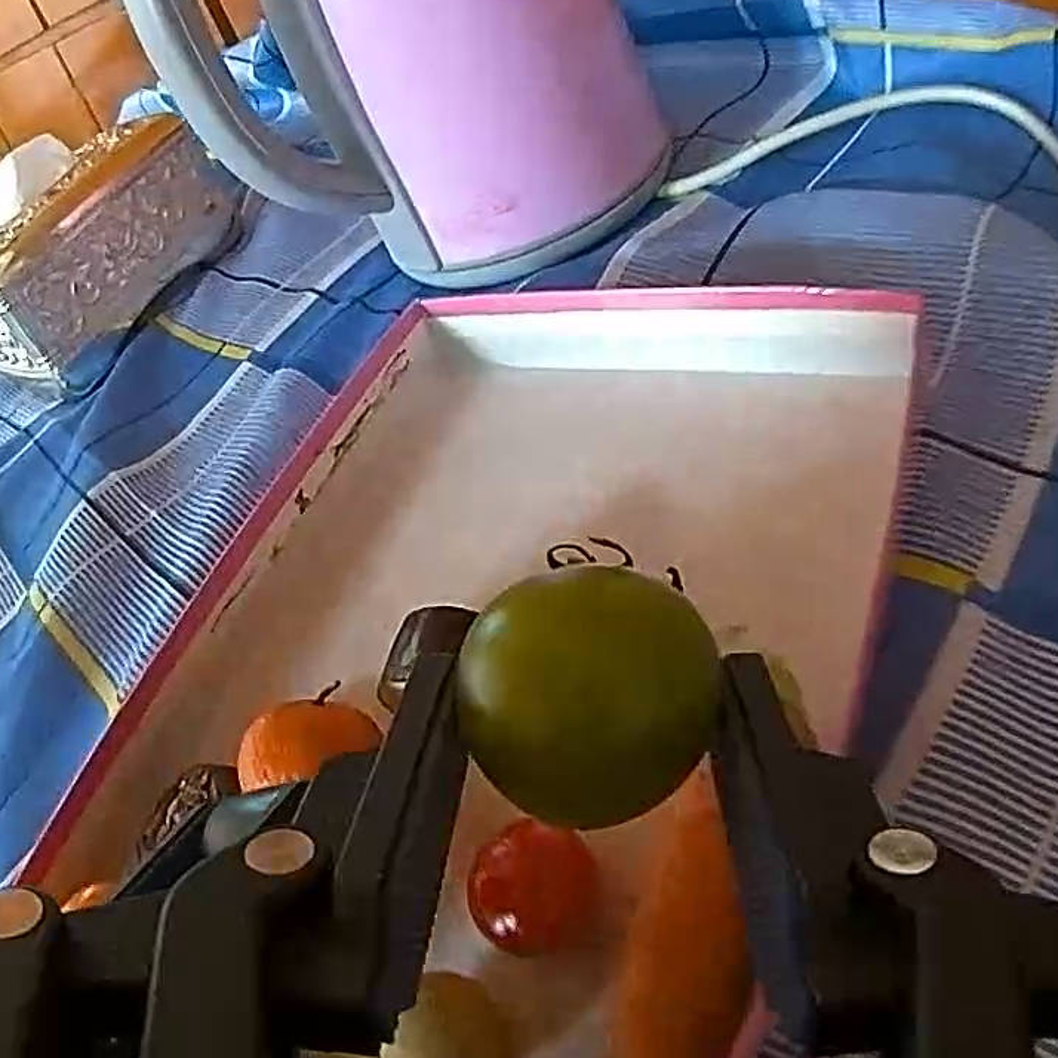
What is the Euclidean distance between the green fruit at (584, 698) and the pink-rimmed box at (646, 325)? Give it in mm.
208 millimetres
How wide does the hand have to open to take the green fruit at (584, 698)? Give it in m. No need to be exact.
0.03 metres
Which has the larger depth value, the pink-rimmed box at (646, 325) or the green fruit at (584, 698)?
The pink-rimmed box
